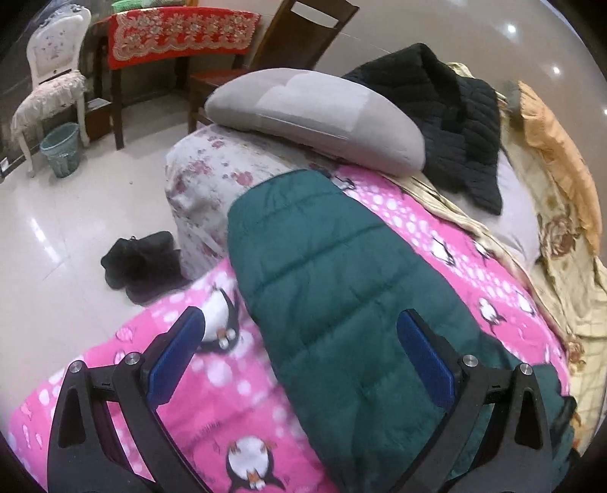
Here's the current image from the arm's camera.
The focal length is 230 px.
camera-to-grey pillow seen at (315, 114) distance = 318 millimetres
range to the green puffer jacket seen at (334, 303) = 143 millimetres
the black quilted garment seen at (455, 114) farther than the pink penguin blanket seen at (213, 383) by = 303 millimetres
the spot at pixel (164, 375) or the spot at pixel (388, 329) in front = The spot at pixel (164, 375)
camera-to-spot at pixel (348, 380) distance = 123 millimetres
